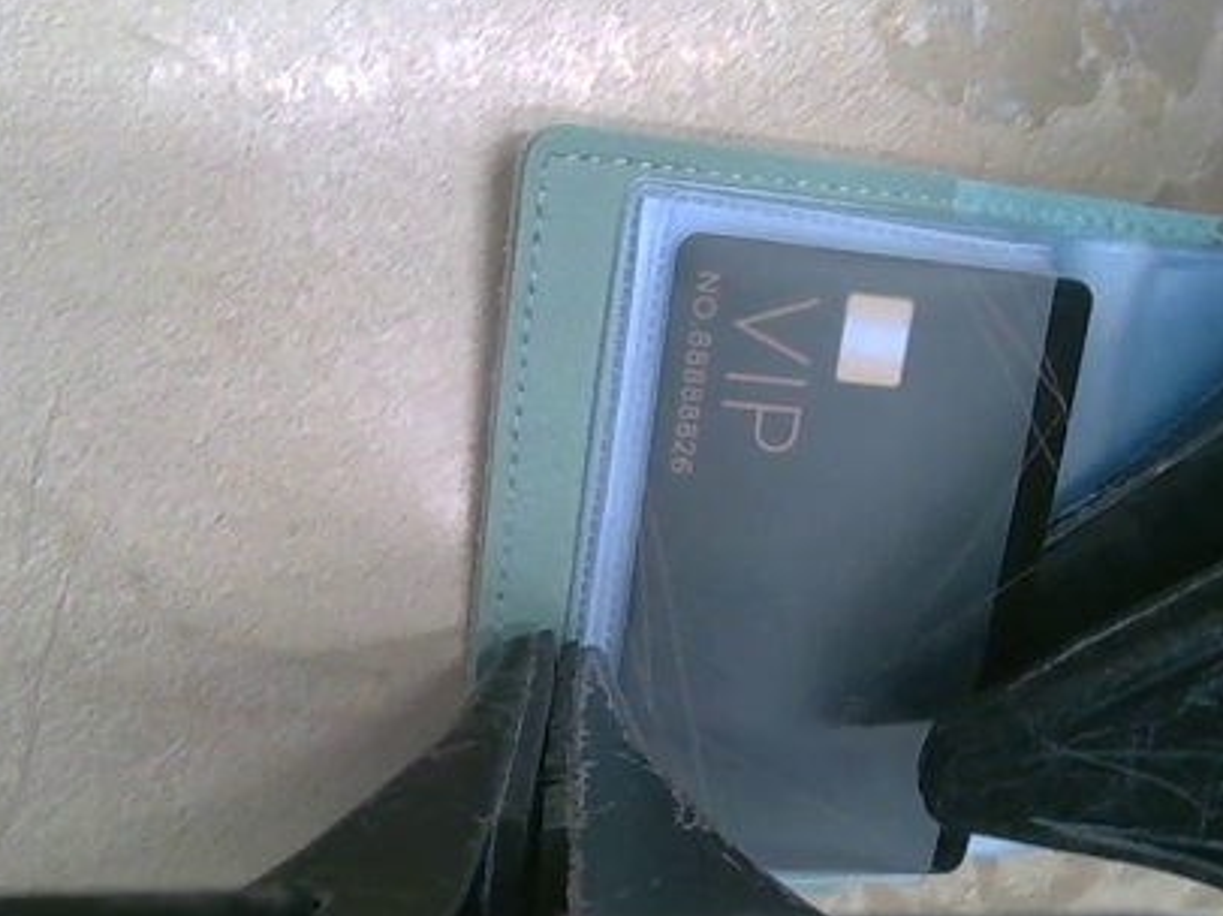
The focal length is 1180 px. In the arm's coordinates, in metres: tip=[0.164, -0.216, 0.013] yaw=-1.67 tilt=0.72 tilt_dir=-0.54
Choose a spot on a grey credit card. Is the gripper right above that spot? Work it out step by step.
Grey credit card: at (863, 405)
Going straight down, the gripper lands at: (540, 652)
Error right in the picture ≈ 0.038 m
Error up in the picture ≈ 0.032 m
Picture right, in the arm's axes = (cos(yaw), sin(yaw)) = (cos(-1.67), sin(-1.67)) = (-0.099, -0.995)
Picture up, in the arm's axes = (-sin(yaw), cos(yaw)) = (0.995, -0.099)
Move = error right × picture right + error up × picture up = 0.038 × (-0.099, -0.995) + 0.032 × (0.995, -0.099) = (0.028, -0.041) m
Target = tip + move = (0.164, -0.216) + (0.028, -0.041) = (0.192, -0.257) m
Distance to move = √(0.028² + (-0.041)²) = 0.050 m
Lined up (within 0.02 m)? 0.050 ≥ 0.02, so no
